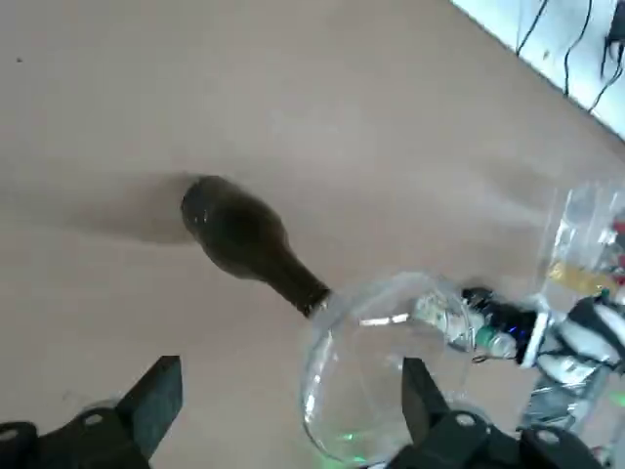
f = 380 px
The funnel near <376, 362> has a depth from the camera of 21.1 centimetres.
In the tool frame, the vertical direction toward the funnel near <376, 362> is down.
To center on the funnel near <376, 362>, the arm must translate right.
